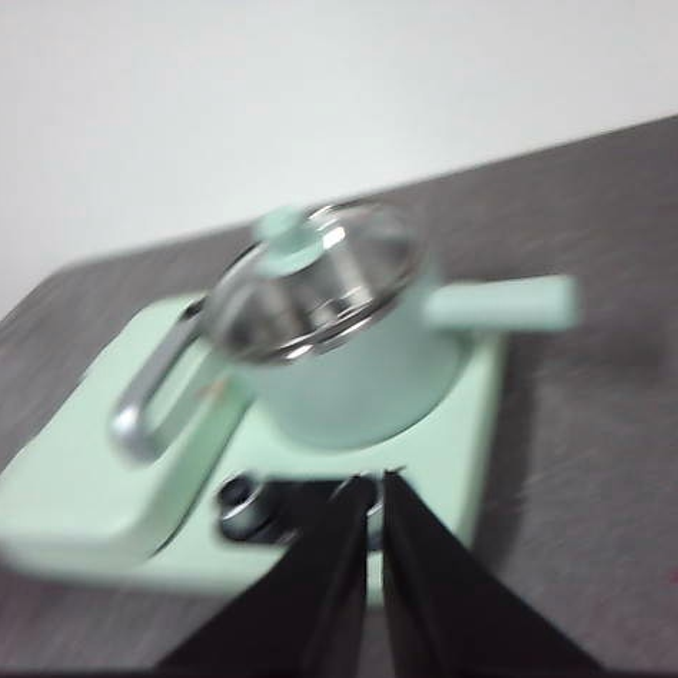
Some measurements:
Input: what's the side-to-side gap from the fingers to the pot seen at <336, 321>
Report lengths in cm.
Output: 2.0 cm left.
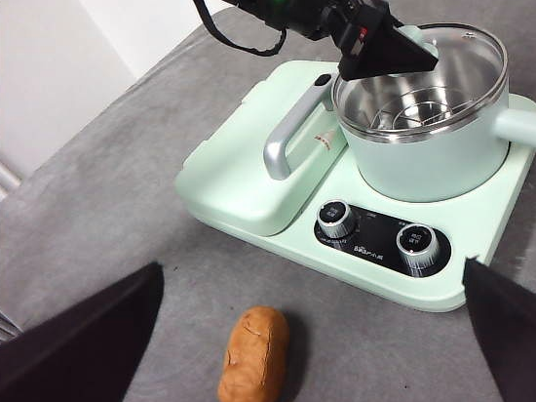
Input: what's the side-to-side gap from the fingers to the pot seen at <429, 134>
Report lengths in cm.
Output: 9.3 cm right.
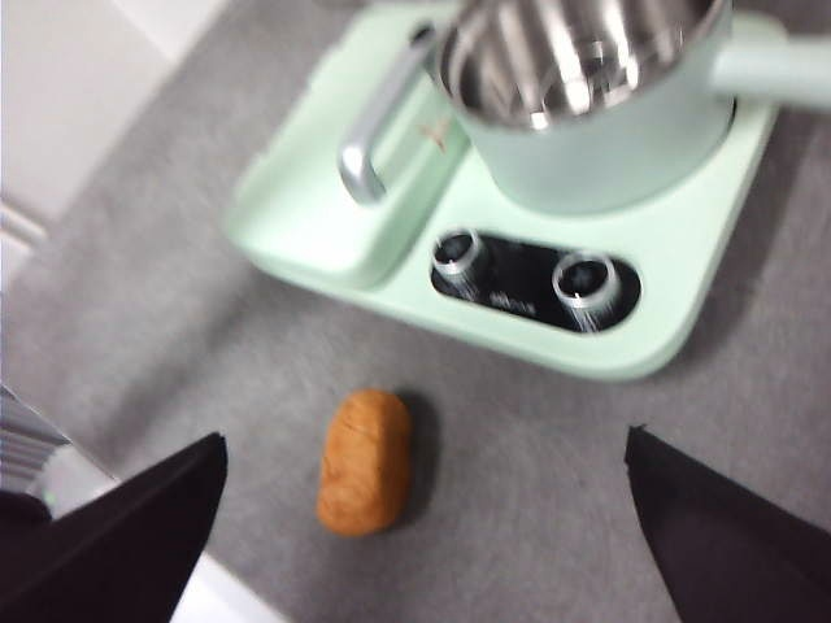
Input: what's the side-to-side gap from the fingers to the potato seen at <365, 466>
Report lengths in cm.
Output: 3.7 cm left.
